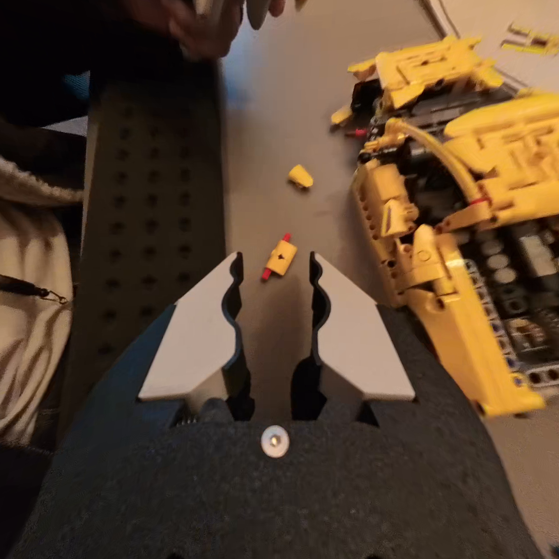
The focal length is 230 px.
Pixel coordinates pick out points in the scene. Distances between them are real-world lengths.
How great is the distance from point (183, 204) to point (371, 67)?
17.5cm

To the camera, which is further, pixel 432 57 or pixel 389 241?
pixel 432 57

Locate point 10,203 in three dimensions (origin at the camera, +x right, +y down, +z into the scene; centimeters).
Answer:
(-23.0, -6.4, 20.0)

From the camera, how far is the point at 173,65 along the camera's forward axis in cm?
21.2

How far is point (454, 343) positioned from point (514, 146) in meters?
0.097

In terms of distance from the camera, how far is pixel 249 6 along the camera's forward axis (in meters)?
0.147

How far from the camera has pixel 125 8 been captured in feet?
0.609

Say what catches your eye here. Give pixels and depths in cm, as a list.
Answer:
- grey counter (272, 136): 20.9 cm
- red pin (267, 274): 17.0 cm

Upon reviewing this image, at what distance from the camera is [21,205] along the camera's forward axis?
0.677ft

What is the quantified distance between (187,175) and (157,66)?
121 mm

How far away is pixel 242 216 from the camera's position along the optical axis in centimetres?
19.1

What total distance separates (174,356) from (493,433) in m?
0.183

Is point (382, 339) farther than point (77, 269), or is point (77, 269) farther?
point (77, 269)

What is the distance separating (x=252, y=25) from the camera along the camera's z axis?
155mm

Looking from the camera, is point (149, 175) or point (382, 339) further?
point (149, 175)

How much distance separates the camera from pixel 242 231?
188 mm

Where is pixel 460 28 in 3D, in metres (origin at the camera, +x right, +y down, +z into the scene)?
(0.164, -0.227, 0.213)

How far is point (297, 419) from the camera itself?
0.490ft
